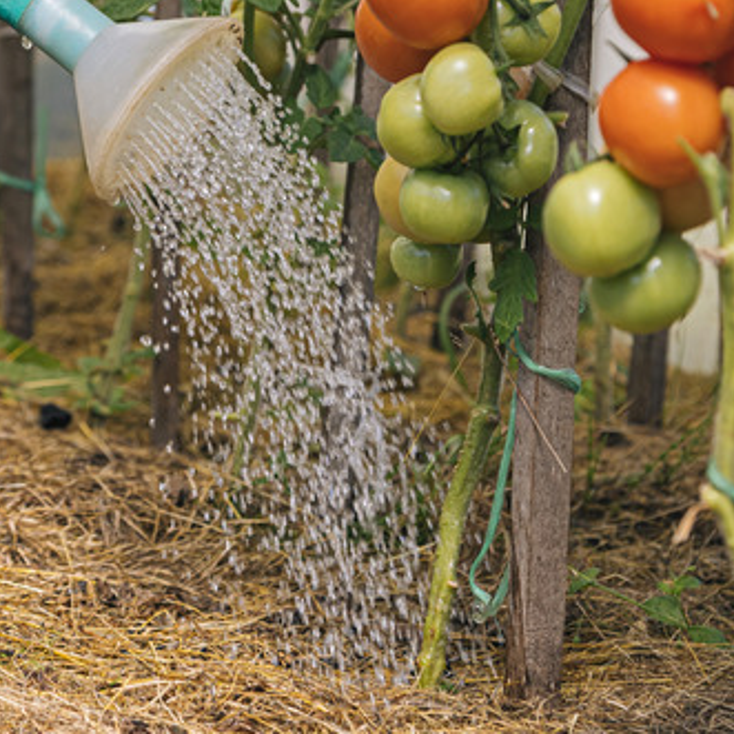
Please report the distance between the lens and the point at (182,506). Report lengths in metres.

1.488 metres, roughly.

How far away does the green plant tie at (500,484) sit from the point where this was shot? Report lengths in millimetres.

1212 millimetres from the camera.

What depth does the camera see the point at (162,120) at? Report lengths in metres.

It's roughly 1.124 metres from the lens.

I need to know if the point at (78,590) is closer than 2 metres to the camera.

yes

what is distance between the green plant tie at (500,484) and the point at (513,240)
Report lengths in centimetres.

The distance is about 14.5 centimetres.

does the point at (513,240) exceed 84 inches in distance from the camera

no

